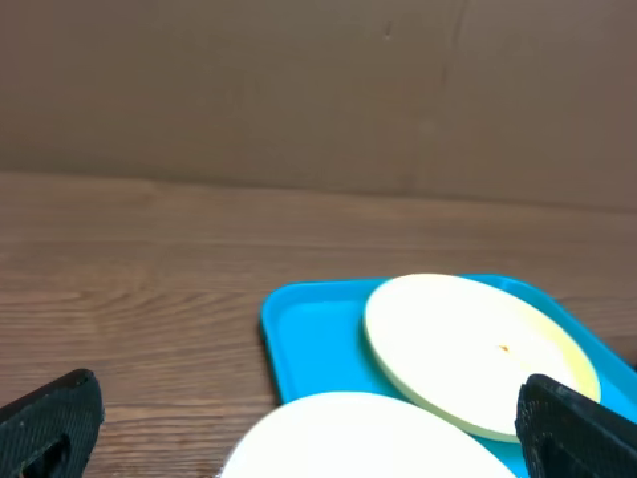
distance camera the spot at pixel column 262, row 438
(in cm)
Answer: Approximately 23.1 centimeters.
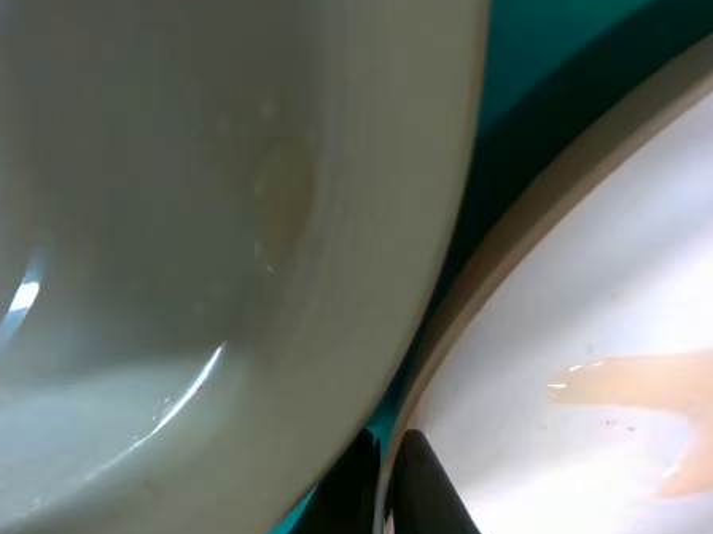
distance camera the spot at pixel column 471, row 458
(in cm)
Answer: Approximately 10.5 centimeters.
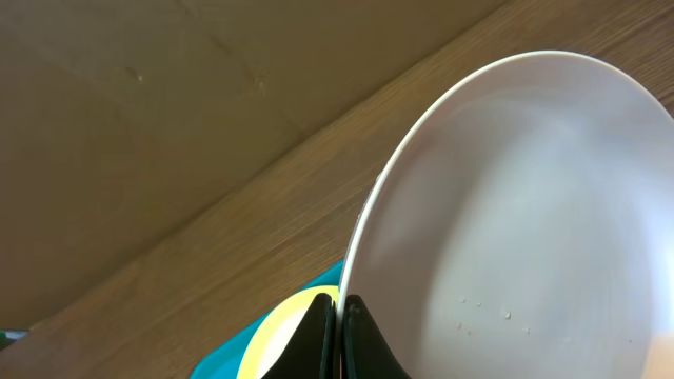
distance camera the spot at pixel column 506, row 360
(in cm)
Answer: Approximately 12.3 centimeters.
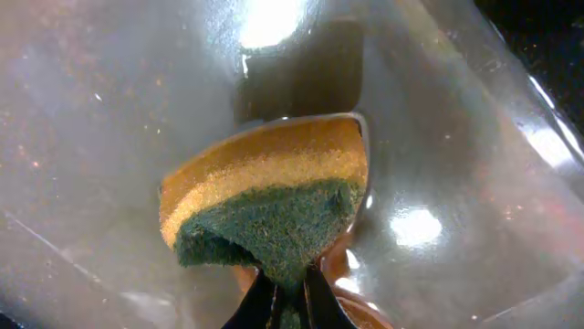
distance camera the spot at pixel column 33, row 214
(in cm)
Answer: Approximately 10.1 centimeters.
